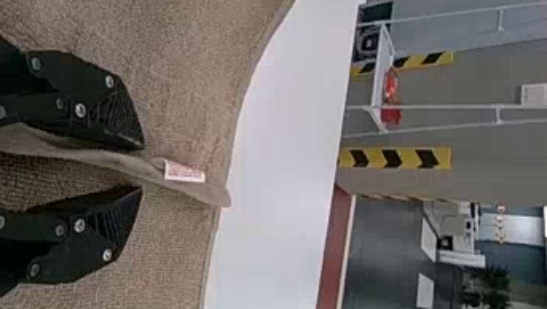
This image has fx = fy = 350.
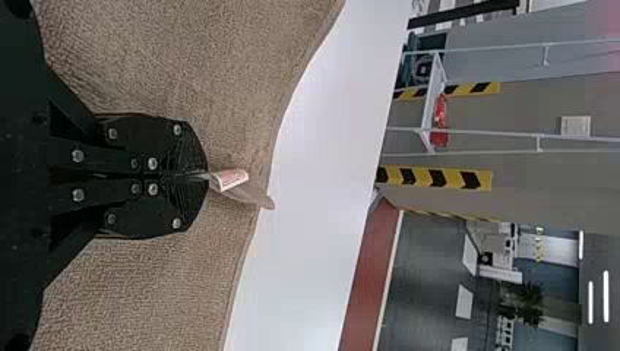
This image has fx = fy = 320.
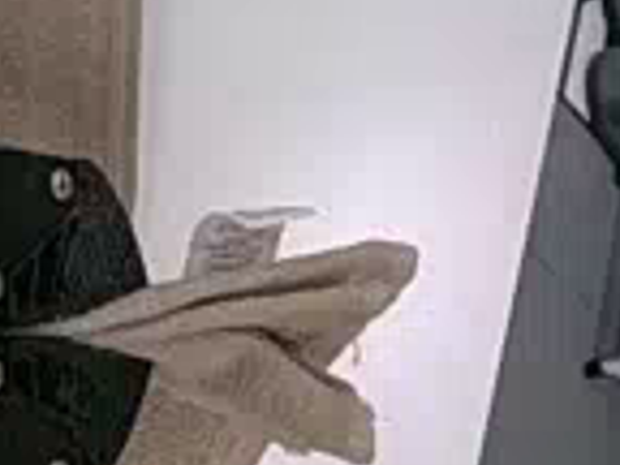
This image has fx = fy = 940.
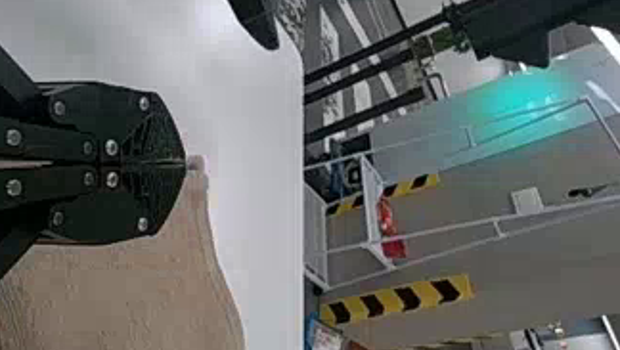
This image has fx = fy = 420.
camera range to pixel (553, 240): 6ft
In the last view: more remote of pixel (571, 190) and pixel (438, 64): pixel (438, 64)
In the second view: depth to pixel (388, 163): 7ft
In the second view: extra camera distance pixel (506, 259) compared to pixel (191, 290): 25ft
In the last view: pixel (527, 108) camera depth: 7ft
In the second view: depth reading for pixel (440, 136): 6ft
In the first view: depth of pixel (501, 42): 6ft
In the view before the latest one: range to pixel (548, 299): 6ft
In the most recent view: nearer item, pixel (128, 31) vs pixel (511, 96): pixel (128, 31)
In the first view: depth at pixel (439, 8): 7ft
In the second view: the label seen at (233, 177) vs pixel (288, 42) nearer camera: the label seen at (233, 177)
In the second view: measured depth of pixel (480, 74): 7ft
